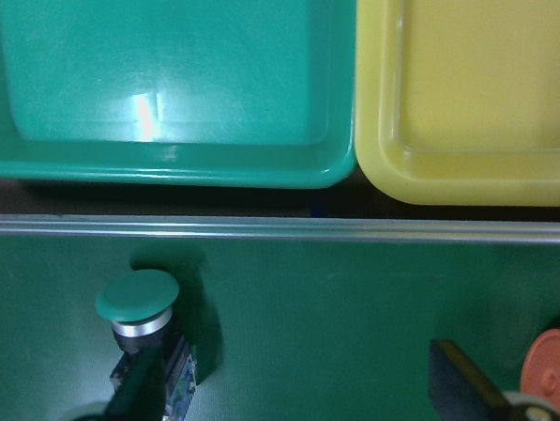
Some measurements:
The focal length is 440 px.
How far away is the green button seen at (143, 293) from the hand's fingertips? Measure in inches. Leave out the unit.
=> 3.6
How far is the green tray seen at (183, 77) from the end of the gripper fingers? Measure in inches. Leave out the unit.
=> 6.9
